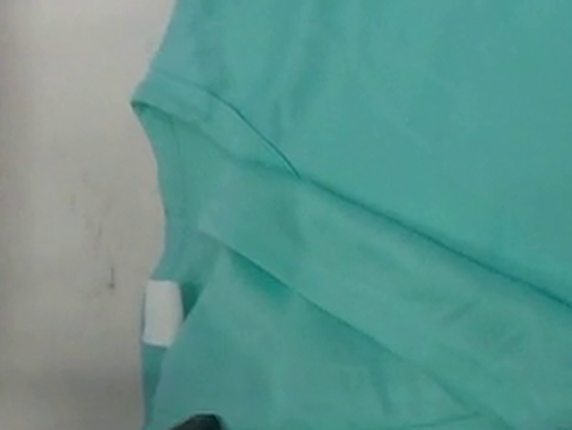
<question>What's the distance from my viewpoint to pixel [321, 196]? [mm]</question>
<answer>309</answer>
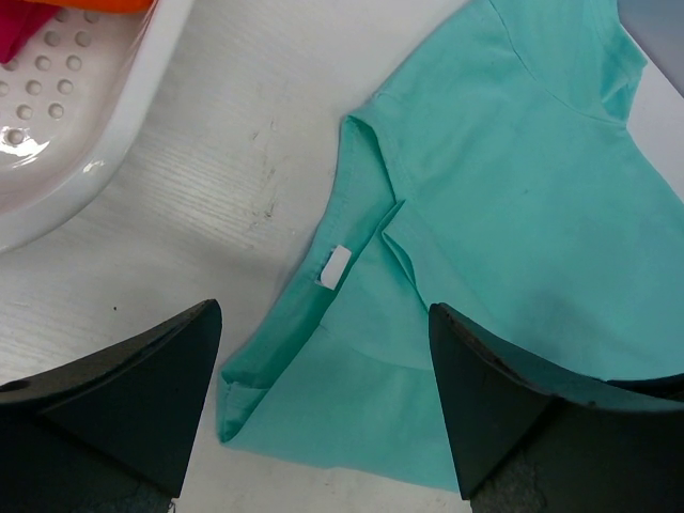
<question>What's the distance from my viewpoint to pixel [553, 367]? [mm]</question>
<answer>89</answer>
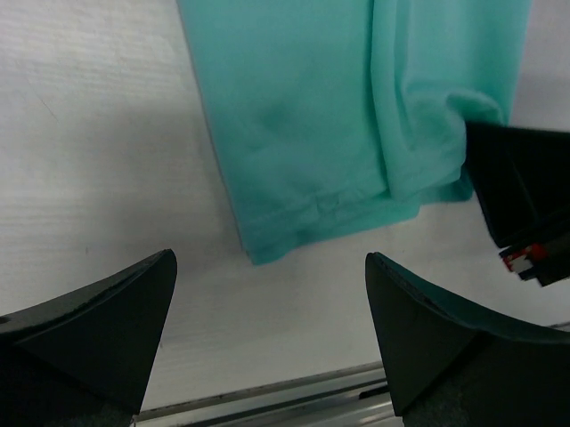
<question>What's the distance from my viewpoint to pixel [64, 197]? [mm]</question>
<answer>154</answer>
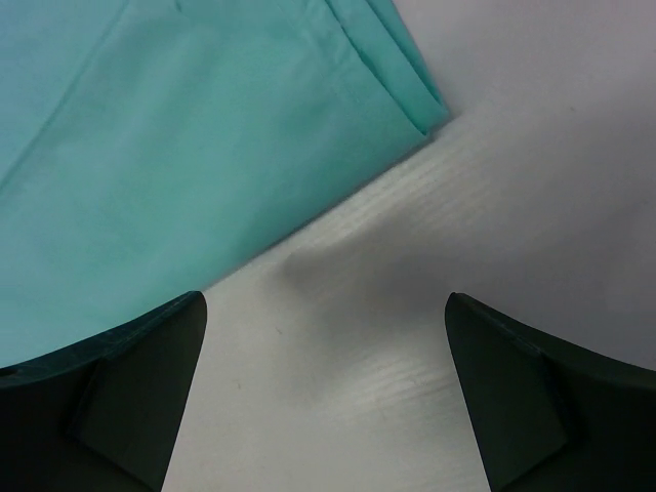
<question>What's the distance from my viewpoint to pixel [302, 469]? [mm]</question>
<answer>186</answer>
